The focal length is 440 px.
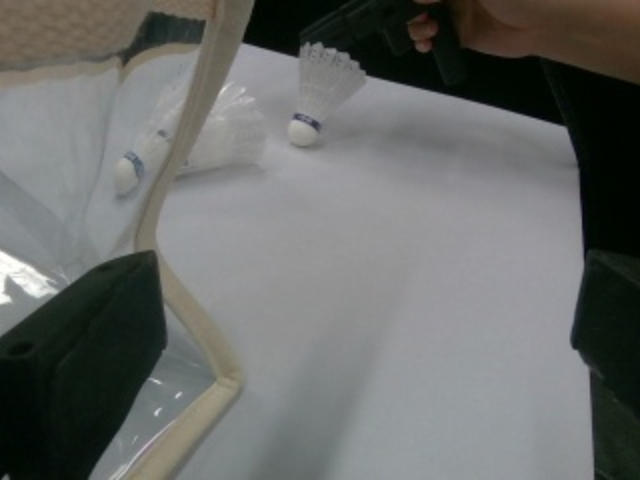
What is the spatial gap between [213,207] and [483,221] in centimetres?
19.3

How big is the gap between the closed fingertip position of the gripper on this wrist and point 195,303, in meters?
0.086

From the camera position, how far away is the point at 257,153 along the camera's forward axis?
0.344m

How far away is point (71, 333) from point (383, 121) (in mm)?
433

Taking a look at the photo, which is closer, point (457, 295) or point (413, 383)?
point (413, 383)

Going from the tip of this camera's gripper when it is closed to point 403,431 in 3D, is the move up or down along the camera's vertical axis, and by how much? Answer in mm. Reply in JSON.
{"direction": "down", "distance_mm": 69}

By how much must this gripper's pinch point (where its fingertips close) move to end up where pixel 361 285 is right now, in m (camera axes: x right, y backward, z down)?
(0.013, -0.128, 0.017)

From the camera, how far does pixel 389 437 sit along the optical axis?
170mm

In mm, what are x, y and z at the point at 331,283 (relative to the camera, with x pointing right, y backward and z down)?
(6, -240, 24)

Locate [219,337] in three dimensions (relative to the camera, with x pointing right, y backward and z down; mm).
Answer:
(-41, -175, 39)

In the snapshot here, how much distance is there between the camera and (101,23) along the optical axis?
2.45 inches

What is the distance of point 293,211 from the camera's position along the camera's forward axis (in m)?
0.294

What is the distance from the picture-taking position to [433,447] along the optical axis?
169 mm

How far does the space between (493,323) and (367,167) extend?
179 millimetres

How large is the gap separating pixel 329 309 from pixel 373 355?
3.4 cm

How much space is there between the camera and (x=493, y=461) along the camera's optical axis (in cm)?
16.7

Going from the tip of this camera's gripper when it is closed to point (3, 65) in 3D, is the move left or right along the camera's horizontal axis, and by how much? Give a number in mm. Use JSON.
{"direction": "left", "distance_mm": 49}

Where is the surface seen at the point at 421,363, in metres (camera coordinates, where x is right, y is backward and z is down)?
(0.047, -0.202, 0.058)

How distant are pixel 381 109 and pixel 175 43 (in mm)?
403

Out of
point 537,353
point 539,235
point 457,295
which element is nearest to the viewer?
point 537,353

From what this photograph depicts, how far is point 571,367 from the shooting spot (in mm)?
212

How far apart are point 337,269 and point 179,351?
99 millimetres

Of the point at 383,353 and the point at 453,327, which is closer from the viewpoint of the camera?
the point at 383,353

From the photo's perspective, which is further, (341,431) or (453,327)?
(453,327)

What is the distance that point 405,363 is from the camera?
20.1 cm

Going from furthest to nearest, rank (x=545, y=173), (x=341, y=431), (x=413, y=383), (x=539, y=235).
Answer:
1. (x=545, y=173)
2. (x=539, y=235)
3. (x=413, y=383)
4. (x=341, y=431)

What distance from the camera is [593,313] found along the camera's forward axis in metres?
0.082
